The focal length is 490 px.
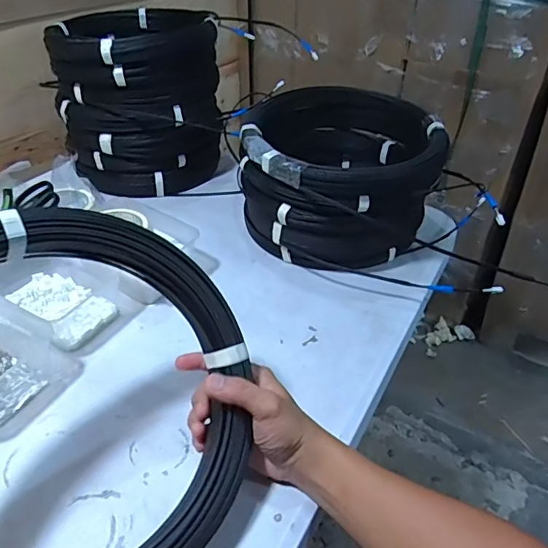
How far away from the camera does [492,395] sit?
1.41 m

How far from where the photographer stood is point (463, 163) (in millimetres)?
1345

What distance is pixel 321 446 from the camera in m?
0.43

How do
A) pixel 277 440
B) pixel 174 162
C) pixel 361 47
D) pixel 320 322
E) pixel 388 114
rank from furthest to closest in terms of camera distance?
pixel 361 47, pixel 174 162, pixel 388 114, pixel 320 322, pixel 277 440

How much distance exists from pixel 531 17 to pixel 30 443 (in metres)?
1.26

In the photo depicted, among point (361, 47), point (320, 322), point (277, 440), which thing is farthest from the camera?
point (361, 47)

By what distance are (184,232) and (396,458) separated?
35.55 inches

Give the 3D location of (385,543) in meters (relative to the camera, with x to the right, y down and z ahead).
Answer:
(0.087, 0.210, 0.382)

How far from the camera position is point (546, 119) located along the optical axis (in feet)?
3.84

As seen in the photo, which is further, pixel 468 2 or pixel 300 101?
pixel 468 2

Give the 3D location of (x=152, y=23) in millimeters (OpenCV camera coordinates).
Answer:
(-232, -480, 939)

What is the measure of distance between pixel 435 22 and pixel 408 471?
3.663 ft

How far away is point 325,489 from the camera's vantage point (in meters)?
0.42

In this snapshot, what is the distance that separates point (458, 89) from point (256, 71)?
62.7 cm

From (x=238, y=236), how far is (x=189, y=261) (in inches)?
14.28

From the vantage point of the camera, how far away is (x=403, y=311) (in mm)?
658

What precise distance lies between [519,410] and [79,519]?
50.49 inches

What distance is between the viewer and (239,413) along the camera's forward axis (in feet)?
1.38

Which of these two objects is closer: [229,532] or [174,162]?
[229,532]

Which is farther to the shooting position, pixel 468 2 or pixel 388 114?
pixel 468 2

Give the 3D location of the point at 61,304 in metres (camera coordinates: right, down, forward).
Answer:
(-0.280, 0.040, 0.646)

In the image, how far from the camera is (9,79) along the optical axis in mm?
957

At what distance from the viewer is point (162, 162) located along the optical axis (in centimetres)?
85.4
